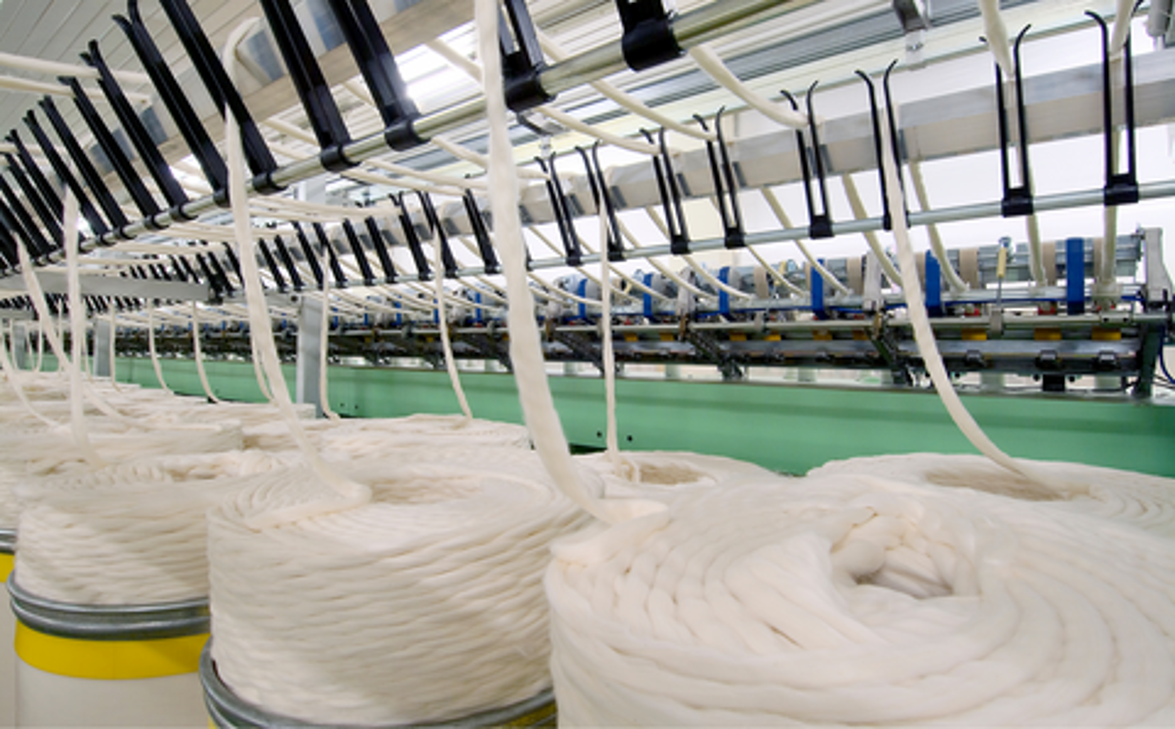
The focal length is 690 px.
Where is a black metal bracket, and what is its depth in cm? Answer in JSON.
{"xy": [1129, 177], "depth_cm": 111.7}
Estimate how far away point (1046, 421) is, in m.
1.615
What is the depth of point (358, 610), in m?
0.724
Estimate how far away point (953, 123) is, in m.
1.237
